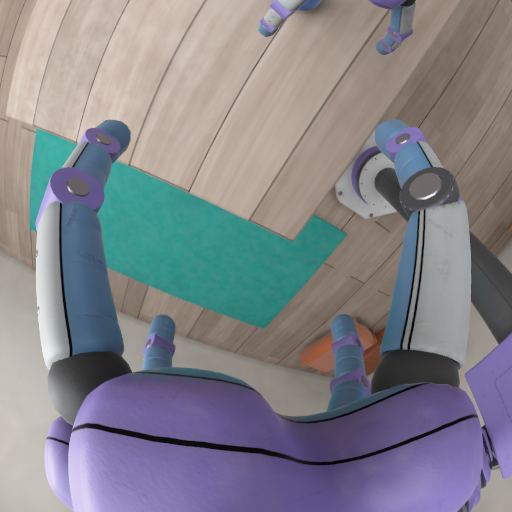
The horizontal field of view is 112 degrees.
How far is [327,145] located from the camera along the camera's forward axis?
0.490 m

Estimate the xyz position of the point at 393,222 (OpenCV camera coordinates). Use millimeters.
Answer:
(857, -209, 1476)

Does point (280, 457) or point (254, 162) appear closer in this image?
point (280, 457)

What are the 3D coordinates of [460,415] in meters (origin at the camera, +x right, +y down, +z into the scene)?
(0.036, 0.028, 0.031)

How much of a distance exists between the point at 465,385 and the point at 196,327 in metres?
2.335

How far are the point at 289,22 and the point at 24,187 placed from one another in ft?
6.155

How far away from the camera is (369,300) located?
6.159ft

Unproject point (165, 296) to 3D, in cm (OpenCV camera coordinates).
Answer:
(-65.9, 29.5, 182.2)

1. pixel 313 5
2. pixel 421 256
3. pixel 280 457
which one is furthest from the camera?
pixel 313 5

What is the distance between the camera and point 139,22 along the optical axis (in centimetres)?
32.5

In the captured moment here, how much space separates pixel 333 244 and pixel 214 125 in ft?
4.052

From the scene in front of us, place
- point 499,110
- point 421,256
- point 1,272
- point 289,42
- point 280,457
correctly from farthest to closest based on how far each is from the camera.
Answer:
point 1,272 → point 499,110 → point 289,42 → point 421,256 → point 280,457

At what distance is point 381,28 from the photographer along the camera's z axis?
333 millimetres

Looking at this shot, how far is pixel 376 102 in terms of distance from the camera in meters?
0.430

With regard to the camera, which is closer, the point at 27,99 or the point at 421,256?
the point at 421,256

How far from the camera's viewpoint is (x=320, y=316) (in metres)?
1.965

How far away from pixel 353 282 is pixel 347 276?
8.3cm

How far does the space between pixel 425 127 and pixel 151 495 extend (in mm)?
1621

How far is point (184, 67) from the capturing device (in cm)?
39.3

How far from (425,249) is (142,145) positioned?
556 millimetres

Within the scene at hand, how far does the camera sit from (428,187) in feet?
0.234

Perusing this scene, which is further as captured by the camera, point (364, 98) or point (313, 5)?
point (364, 98)

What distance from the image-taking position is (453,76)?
0.912 metres
